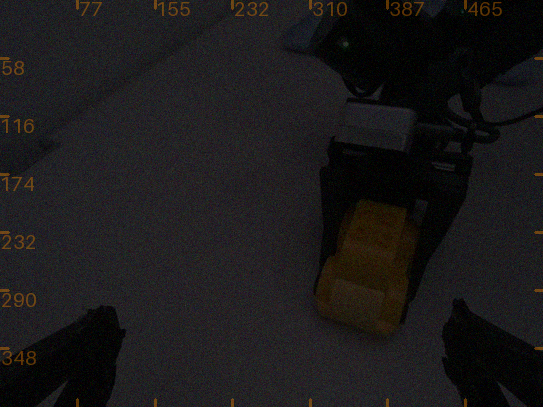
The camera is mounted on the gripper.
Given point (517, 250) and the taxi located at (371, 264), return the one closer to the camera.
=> Between point (517, 250) and the taxi located at (371, 264), the one more in the foreground is the taxi located at (371, 264).
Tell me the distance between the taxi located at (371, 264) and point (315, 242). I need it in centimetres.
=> The distance from the taxi located at (371, 264) to point (315, 242) is 8.4cm.
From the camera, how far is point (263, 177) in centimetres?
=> The depth of point (263, 177) is 34.1cm.
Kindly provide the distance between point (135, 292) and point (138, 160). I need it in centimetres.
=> distance from point (135, 292) to point (138, 160) is roughly 17.3cm
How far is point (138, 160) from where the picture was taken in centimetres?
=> Point (138, 160) is at a depth of 37.5cm.
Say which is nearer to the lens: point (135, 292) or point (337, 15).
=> Looking at point (135, 292) and point (337, 15), what sits nearer the lens is point (337, 15).
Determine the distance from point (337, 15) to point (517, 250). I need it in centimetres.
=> Straight-line distance, point (337, 15) to point (517, 250): 22.8cm.
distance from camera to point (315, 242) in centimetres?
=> Measured from the camera, point (315, 242) is 28.3cm away.
